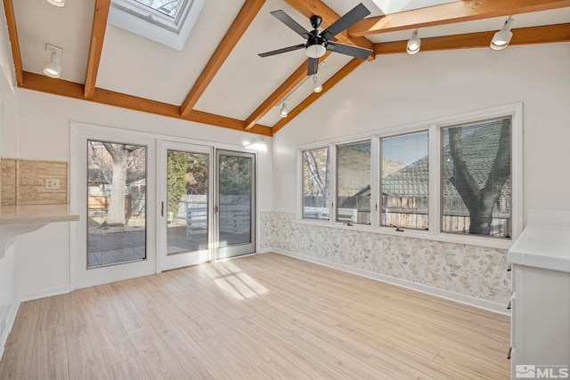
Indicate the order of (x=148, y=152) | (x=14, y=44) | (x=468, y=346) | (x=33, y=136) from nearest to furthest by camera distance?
(x=468, y=346) < (x=14, y=44) < (x=33, y=136) < (x=148, y=152)

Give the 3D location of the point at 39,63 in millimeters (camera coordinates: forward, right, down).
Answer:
(2951, -2778, -1432)

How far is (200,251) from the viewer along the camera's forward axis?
4.46 metres

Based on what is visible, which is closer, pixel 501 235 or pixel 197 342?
pixel 197 342

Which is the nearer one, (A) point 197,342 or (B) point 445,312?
(A) point 197,342

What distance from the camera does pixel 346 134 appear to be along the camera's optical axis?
4.12 m

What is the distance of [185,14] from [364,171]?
10.0 feet

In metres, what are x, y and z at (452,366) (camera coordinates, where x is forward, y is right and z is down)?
(1.87, 1.21, 1.27)

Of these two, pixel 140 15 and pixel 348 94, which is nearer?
pixel 140 15

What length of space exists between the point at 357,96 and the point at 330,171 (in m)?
1.23

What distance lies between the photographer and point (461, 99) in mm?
2941

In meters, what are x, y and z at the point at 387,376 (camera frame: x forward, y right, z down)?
(1.76, 0.69, 1.26)

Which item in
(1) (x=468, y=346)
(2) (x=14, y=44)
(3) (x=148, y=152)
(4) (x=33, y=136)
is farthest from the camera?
(3) (x=148, y=152)

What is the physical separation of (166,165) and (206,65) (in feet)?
5.26

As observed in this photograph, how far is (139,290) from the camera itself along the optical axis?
10.7 ft

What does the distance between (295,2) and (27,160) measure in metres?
3.35

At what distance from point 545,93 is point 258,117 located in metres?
3.71

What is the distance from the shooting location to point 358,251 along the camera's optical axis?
391cm

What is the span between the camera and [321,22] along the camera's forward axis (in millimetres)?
2725

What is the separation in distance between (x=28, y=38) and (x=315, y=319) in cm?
405

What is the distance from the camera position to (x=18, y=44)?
2.61 metres

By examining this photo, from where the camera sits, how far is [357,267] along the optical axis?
3.92 m

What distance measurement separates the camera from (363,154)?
397 cm
